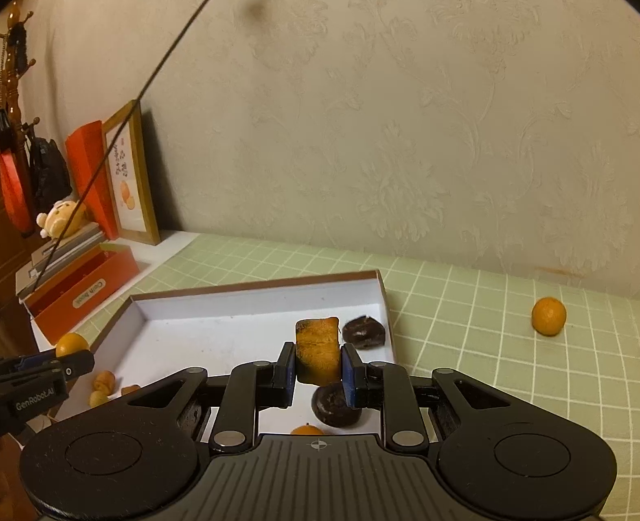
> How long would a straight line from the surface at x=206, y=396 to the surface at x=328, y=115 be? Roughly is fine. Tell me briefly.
Straight line: 392 millimetres.
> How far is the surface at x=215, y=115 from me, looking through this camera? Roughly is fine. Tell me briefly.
The camera is 483 millimetres from the surface at x=215, y=115.
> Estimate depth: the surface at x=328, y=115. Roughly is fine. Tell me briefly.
I'd say 387 millimetres.
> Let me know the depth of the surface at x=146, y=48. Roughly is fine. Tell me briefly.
It's roughly 473 millimetres from the lens.
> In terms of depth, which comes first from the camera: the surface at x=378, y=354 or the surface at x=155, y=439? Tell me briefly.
Closer: the surface at x=155, y=439
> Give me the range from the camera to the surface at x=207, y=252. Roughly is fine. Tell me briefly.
Estimated at 525 millimetres.
